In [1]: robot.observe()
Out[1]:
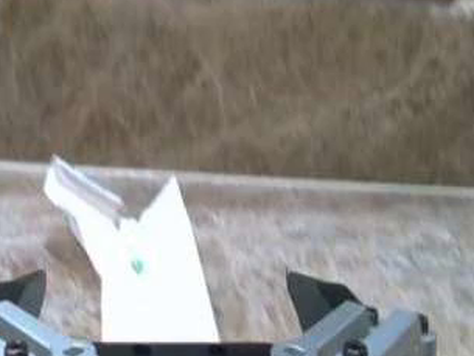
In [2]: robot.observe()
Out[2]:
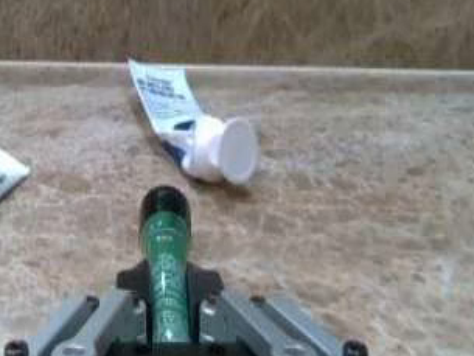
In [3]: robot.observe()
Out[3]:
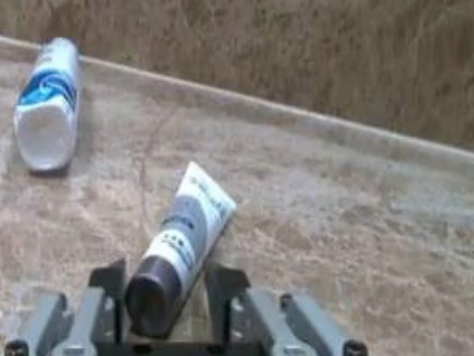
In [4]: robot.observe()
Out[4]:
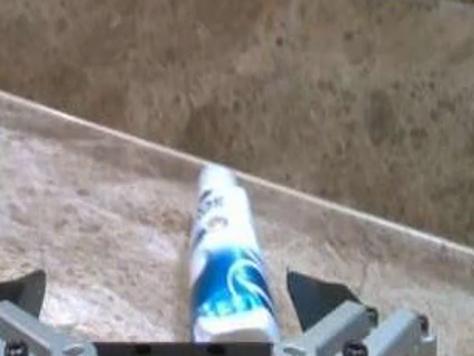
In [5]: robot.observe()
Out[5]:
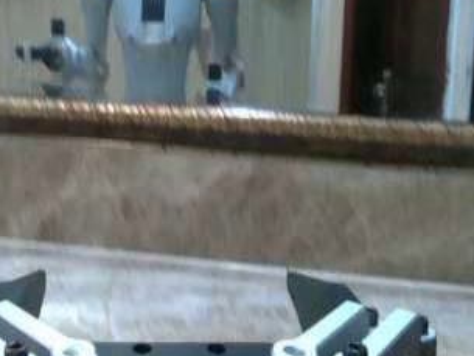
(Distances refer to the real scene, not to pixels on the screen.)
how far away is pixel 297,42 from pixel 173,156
roughly 65.9 in
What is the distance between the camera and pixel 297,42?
That's 92.3 in.
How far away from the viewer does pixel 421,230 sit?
Looks like 31.6 in.
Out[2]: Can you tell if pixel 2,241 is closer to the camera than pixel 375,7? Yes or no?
Yes.
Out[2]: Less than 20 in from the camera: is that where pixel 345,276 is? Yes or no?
Yes.
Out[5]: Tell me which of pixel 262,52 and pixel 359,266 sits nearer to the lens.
Pixel 359,266 is nearer the lens.
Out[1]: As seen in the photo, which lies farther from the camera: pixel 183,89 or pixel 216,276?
Probably pixel 183,89.
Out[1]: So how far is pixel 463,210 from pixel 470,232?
Roughly 1.3 in in a straight line.
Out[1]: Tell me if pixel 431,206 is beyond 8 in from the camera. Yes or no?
Yes.
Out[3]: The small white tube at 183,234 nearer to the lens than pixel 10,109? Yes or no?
Yes.
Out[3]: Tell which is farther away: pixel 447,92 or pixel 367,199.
pixel 447,92
